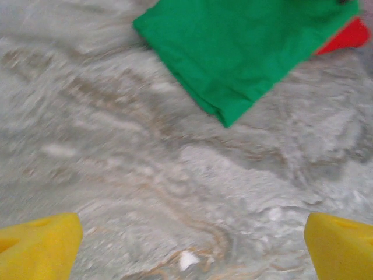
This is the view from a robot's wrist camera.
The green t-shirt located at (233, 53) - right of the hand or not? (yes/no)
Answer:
yes
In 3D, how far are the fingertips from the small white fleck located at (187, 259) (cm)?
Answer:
around 17.4 centimetres
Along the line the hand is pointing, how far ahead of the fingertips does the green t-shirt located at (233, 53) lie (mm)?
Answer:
around 281 millimetres
